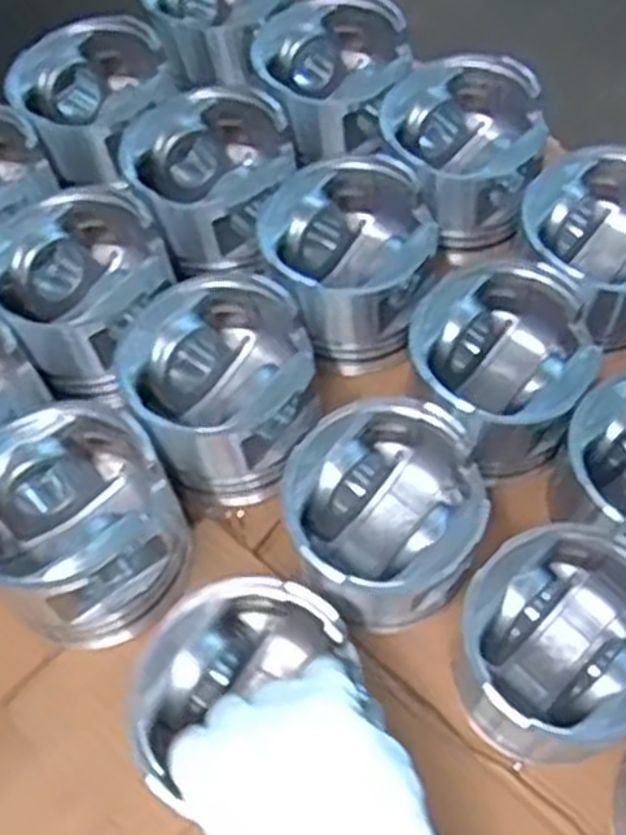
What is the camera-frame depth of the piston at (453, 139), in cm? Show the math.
Opposite edges: (466, 53), (466, 250)
Physical size parallel to the image plane ≈ 13.8 cm
Size in pixels = 250 - 53 = 197 px
Focal length ≈ 960 px
Distance from the camera = focal length * physical size / size in pixels = 960 * 13.8 / 197 = 67.2 cm
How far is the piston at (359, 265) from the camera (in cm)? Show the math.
Opposite edges: (347, 155), (347, 375)
Physical size parallel to the image plane ≈ 14.6 cm
Size in pixels = 375 - 155 = 220 px
Distance from the camera = focal length * physical size / size in pixels = 960 * 14.6 / 220 = 63.7 cm
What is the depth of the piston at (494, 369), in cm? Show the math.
Opposite edges: (439, 280), (557, 448)
Physical size parallel to the image plane ≈ 12.6 cm
Size in pixels = sqrt((557 - 439)^2 + (448 - 280)^2) = 205 px
Distance from the camera = focal length * physical size / size in pixels = 960 * 12.6 / 205 = 59.0 cm
